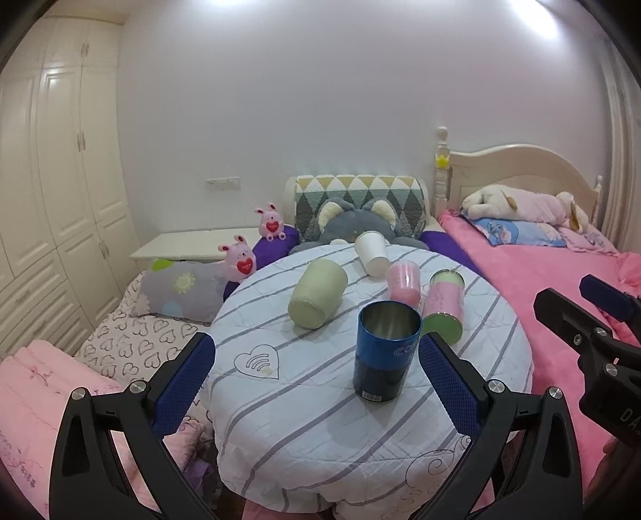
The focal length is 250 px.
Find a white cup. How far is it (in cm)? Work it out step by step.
Location: (370, 246)
Endpoints: (359, 257), (386, 251)
Apparent size = sqrt((386 - 359)^2 + (257 - 251)^2) = 28 px
Real size ≈ 5.8 cm
Distance = focal length * real size / apparent size = 250 * 5.8 / 28 = 51.8 cm
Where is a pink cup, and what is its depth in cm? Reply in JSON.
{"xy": [404, 275], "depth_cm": 39.5}
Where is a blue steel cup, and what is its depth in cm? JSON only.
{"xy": [388, 325], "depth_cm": 25.1}
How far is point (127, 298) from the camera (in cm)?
112.7
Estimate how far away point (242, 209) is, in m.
1.456
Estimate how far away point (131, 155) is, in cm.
132.5
